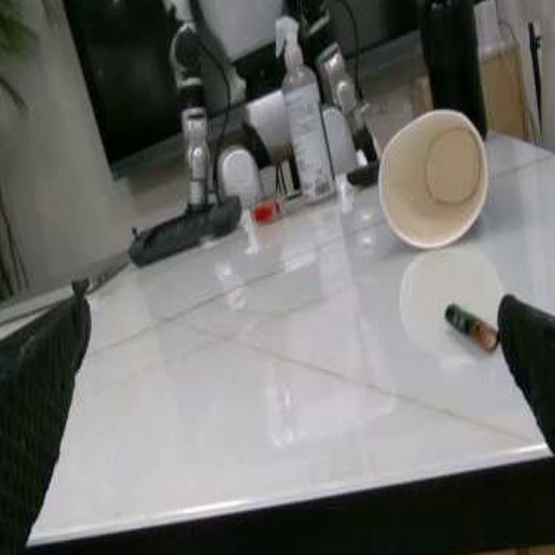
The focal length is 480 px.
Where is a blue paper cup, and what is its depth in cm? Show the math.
Location: (436, 179)
Endpoints: (380, 179), (487, 179)
Span in pixels = 487 - 380 = 107 px
Real span ~ 8.6 cm
Distance = focal length * real span / span in pixels = 480 * 8.6 / 107 = 38.6 cm
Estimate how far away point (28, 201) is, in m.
2.981
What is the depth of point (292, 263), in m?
0.533
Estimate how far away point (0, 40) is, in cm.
255.5
